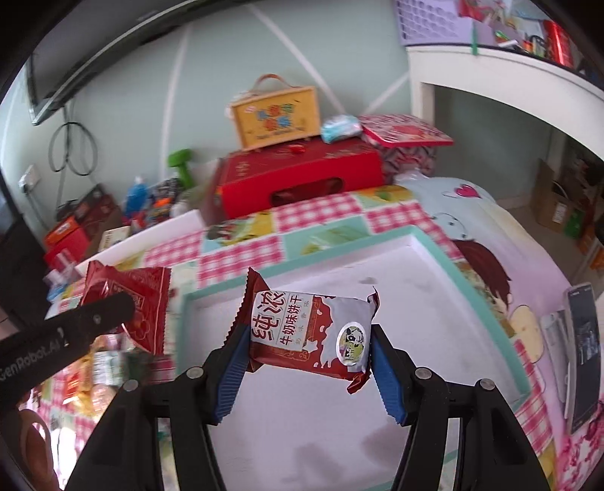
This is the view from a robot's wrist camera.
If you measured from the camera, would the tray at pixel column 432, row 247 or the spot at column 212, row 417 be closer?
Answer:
The spot at column 212, row 417.
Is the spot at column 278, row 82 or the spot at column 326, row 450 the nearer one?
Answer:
The spot at column 326, row 450.
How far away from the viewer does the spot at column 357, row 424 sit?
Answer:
152 millimeters.
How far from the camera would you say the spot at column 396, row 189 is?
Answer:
351 millimeters.
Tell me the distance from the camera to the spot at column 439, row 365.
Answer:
169 millimeters.
